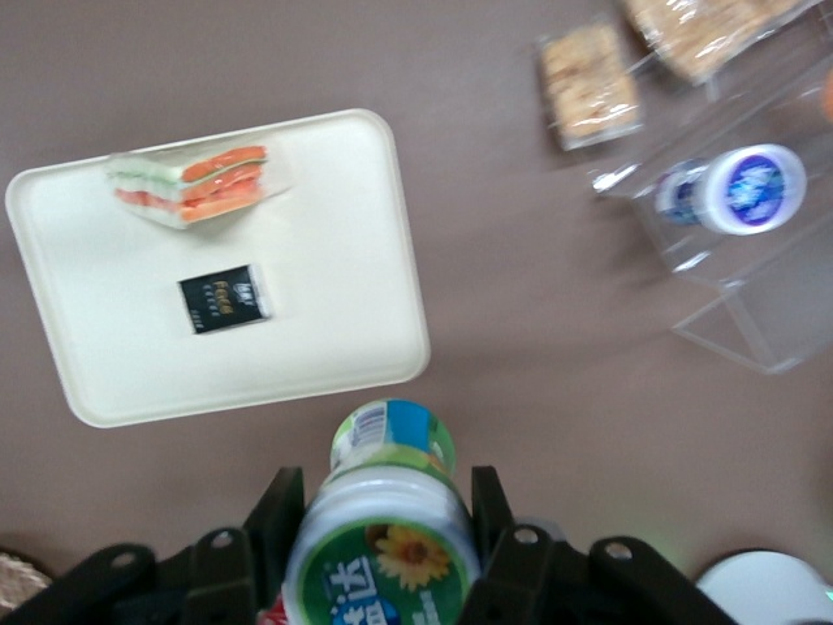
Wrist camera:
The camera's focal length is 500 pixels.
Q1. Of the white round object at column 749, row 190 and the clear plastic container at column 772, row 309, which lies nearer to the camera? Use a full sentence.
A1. Of the white round object at column 749, row 190 and the clear plastic container at column 772, row 309, the shallower in depth is the white round object.

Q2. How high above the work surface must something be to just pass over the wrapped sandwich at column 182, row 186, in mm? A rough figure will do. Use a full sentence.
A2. Measured up from the work surface, the highest point of the wrapped sandwich at column 182, row 186 is at 103 millimetres.

